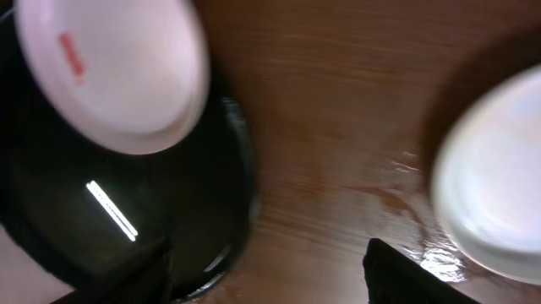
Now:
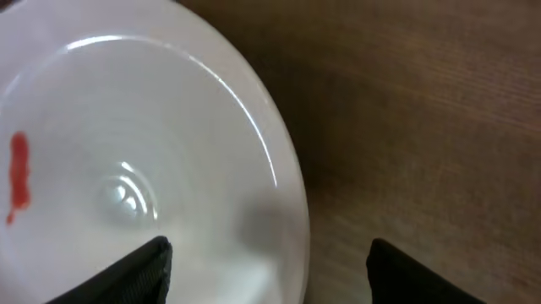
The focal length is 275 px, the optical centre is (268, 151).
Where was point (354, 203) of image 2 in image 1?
[227, 23]
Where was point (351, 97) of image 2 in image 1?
out of view
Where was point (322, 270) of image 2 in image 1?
[222, 63]
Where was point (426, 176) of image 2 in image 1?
out of view
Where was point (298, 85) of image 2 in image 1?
out of view
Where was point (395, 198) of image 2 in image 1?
[245, 13]
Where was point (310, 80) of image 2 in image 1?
out of view
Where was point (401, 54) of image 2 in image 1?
out of view
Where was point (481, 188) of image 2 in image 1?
out of view
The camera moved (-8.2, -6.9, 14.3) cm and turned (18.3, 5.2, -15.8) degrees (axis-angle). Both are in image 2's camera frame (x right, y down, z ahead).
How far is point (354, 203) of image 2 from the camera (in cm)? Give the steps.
In image 1: (227, 23)
Lens distortion: small
Corrected for the turn = (227, 23) rotated by (-18.3, -5.2, 15.8) degrees = (228, 108)
Shift in x = 228 - 354 = -126 px
Pixels from centre = 228 - 268 = -40 px
Depth = (focal length × move right - pixels from centre × move ahead) / shift = (275 × (-8.2) - (-40) × 14.3) / (-126) = (-2255 - (-572)) / (-126) = -1683 / (-126) = 13.4 cm
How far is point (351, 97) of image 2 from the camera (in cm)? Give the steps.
In image 1: out of view, so can't triangulate
Depth ≈ 13.8 cm
